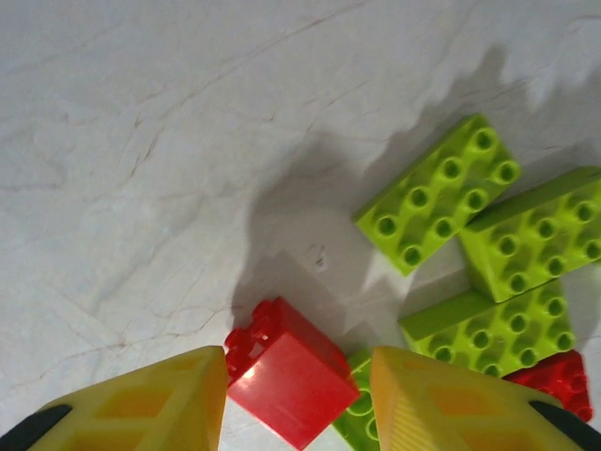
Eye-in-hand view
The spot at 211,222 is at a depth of one hundred forty-six millimetres.
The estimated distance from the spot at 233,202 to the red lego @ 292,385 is seventy-one millimetres.
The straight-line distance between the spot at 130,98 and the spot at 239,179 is fifty millimetres.
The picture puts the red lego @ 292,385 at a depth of one hundred twenty-eight millimetres.
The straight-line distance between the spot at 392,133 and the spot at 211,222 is eighty millimetres.
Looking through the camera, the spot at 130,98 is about one hundred thirty-four millimetres away.
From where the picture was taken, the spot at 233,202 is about one hundred forty-five millimetres away.
